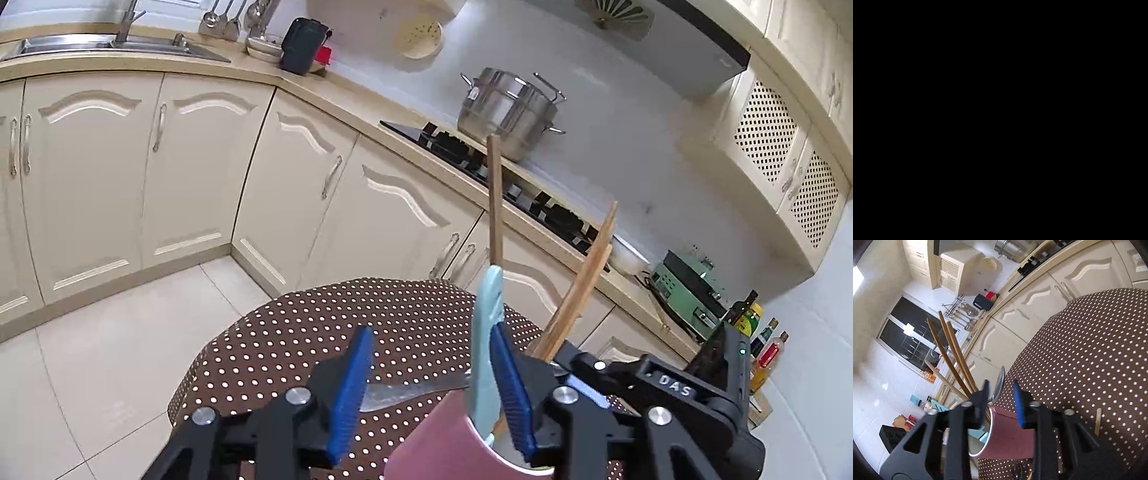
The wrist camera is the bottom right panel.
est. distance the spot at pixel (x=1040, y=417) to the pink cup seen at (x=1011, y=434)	7.1 centimetres
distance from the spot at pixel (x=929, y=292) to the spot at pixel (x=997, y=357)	148.0 centimetres
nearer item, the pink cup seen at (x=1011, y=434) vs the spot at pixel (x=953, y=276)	The pink cup seen at (x=1011, y=434)
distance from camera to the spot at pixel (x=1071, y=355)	18.4 centimetres
